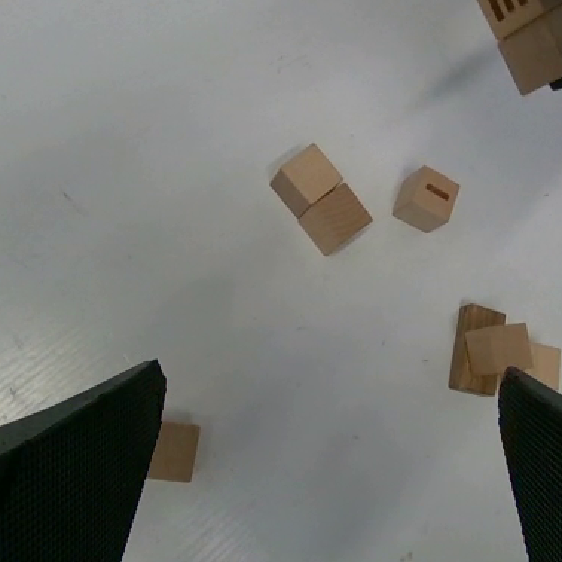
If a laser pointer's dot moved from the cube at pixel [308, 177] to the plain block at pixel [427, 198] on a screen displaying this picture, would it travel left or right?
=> Right.
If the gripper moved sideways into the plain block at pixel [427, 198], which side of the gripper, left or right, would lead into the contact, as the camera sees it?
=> Right.
